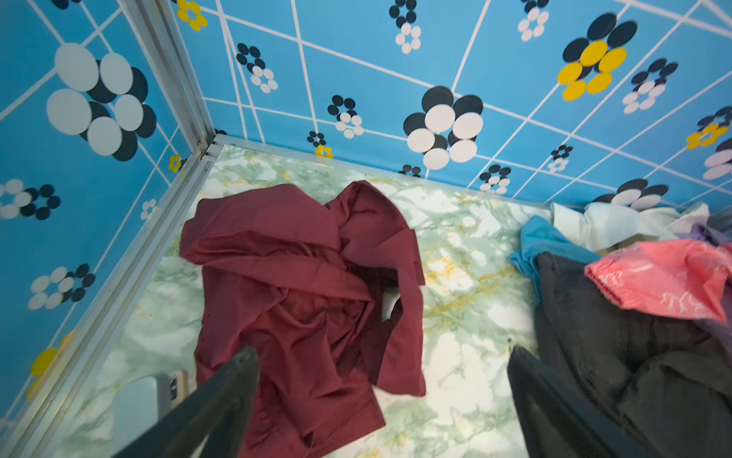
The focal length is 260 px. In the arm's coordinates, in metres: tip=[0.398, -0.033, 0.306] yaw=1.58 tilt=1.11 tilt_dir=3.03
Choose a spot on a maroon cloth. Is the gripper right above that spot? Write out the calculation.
Maroon cloth: at (301, 263)
Where the gripper would land: (324, 399)
Gap right in the image ≈ -0.046 m
Gap up in the image ≈ 0.127 m
Image right, in the arm's axes = (cos(yaw), sin(yaw)) = (cos(1.58), sin(1.58)) = (-0.009, 1.000)
Image up, in the arm's axes = (-sin(yaw), cos(yaw)) = (-1.000, -0.009)
Move = gap right × image right + gap up × image up = -0.046 × (-0.009, 1.000) + 0.127 × (-1.000, -0.009) = (-0.127, -0.047) m
Target = tip + move = (0.398, -0.033) + (-0.127, -0.047) = (0.271, -0.080) m
Distance to move = √((-0.127)² + (-0.047)²) = 0.135 m
Lined up (within 0.02 m)? 0.135 ≥ 0.02, so no
